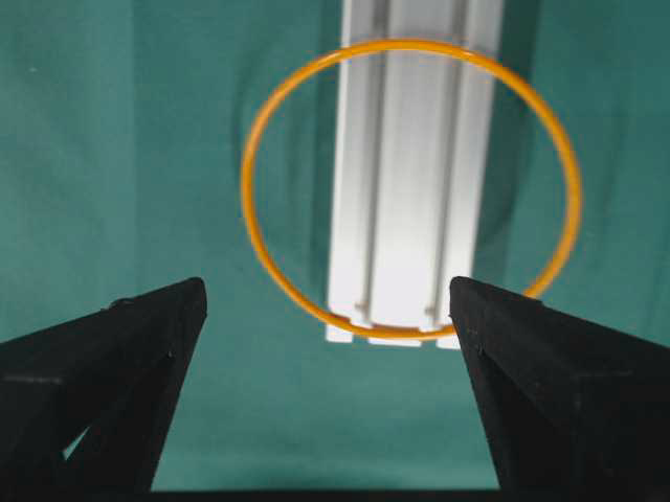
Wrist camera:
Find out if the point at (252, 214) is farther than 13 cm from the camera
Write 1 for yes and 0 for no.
1

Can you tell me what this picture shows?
Two black gripper fingers reach over a green surface where a thin orange ring lies across a pale, grooved strip.

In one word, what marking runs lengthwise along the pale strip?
Grooves

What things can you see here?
An orange ring, a pale grooved strip, a green surface and two black gripper fingers.

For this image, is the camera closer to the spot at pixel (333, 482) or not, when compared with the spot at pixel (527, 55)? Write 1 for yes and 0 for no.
0

